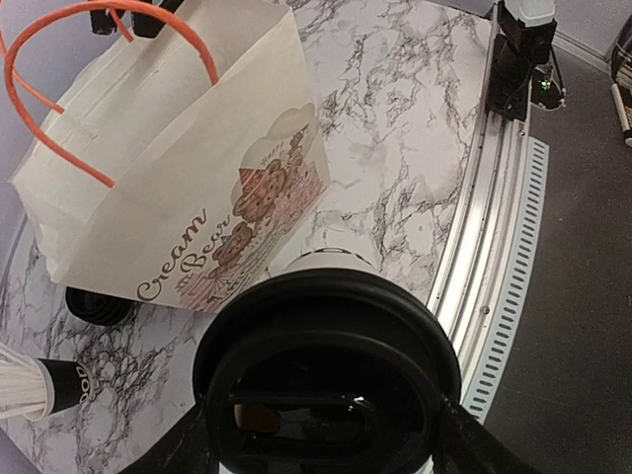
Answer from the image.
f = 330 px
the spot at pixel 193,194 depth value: 0.200 metres
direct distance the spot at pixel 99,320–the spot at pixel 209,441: 0.382 metres
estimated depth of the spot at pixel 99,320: 0.355 metres
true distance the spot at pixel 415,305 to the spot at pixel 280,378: 0.041 metres
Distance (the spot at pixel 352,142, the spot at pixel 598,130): 0.447 metres
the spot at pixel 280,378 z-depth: 0.083 metres
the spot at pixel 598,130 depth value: 0.420 metres
